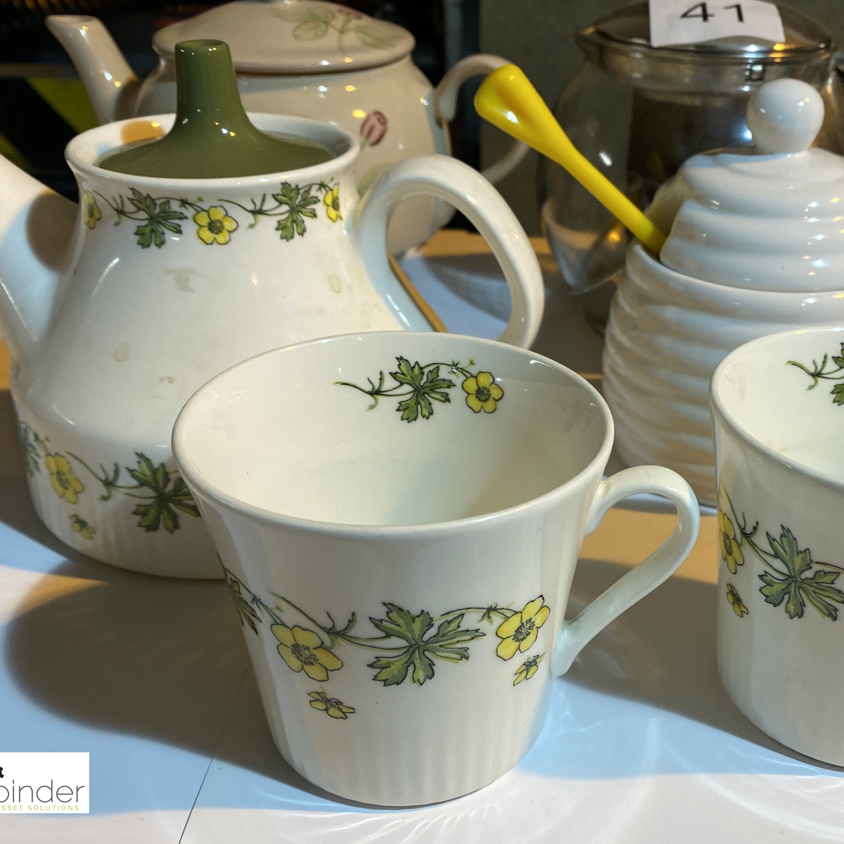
How far from the camera would you say the green teapot lid knob at pixel (212, 127) is? -> 377 millimeters.
How much distance separates the camera from the white ceramic honey pot at pixel (743, 273)? -> 406 millimeters.
Identify whichever of the surface at (812, 424) and the yellow honey dipper at pixel (555, 146) lies farther from the camera. -> The yellow honey dipper at pixel (555, 146).
